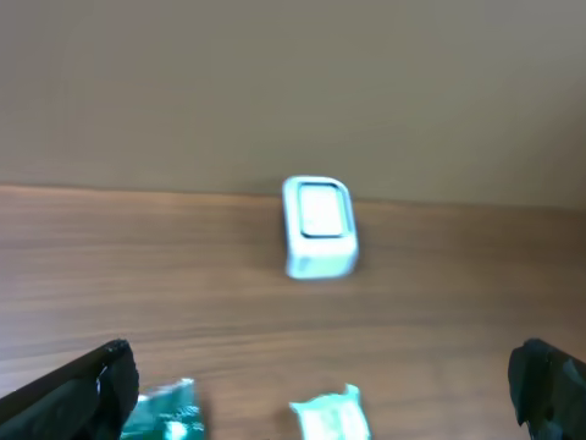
* **viewer distance to point (29,356) (centimeters):** 43.0
* **point (371,172) z distance from camera (centimeters):** 63.3
* **point (266,191) vs point (236,93) closest:** point (236,93)
* **point (371,172)–point (236,93) distance (centimeters):** 25.2
